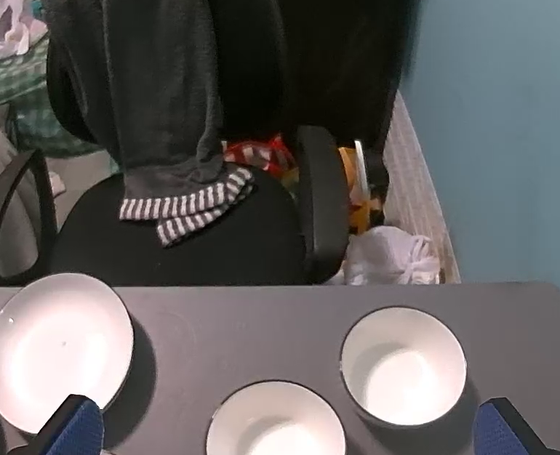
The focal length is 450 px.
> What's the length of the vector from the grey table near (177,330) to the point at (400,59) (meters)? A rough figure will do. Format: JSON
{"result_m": 0.88}
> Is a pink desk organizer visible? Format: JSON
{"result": false}
